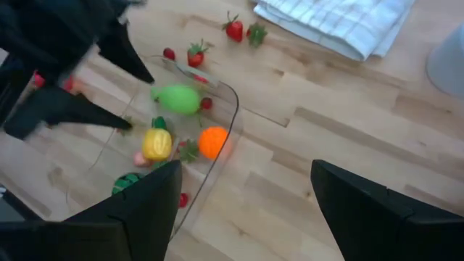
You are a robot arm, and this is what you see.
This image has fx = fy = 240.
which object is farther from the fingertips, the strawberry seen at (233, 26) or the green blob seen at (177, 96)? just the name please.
strawberry

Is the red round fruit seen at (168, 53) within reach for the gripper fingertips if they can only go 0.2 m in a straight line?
No.

